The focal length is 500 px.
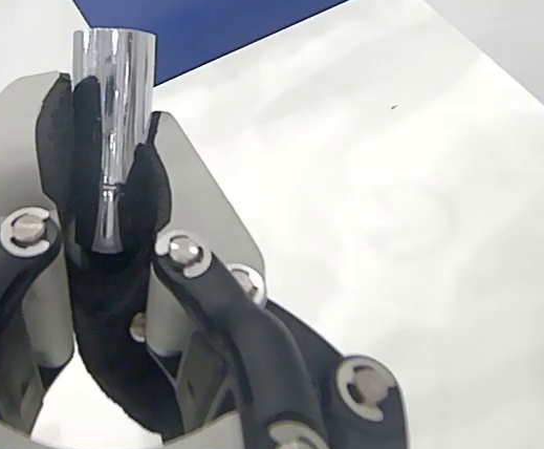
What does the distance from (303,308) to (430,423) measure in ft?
0.37

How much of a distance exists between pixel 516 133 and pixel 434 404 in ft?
0.79

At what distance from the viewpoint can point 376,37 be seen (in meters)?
0.61

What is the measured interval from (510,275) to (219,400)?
0.38 meters

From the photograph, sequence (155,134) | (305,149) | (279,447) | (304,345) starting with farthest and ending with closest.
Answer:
1. (305,149)
2. (155,134)
3. (304,345)
4. (279,447)

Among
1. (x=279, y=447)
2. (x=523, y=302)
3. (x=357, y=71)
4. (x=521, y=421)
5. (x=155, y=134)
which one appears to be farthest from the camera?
(x=357, y=71)

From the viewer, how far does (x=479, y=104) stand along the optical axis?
0.52 meters

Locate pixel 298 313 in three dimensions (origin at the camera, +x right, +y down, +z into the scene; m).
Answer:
(0.019, 0.070, 0.450)

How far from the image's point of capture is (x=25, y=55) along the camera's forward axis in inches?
83.33

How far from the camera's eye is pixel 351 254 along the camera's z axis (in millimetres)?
466

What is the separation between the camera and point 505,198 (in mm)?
459

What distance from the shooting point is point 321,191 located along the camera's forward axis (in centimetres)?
51.1

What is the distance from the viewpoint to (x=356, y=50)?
23.83 inches

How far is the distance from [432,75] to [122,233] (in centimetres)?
50.6

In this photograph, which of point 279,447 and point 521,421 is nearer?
point 279,447

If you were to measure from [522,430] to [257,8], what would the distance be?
0.56m

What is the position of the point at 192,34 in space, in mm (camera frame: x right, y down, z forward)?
(-107, -276, 713)

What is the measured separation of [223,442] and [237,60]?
0.64 m

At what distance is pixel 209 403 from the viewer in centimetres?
8.7

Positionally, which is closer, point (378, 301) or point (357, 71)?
point (378, 301)

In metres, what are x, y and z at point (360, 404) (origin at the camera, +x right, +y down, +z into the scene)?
(0.012, 0.025, 0.084)

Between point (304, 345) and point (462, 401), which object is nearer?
point (304, 345)

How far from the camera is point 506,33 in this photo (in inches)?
55.64
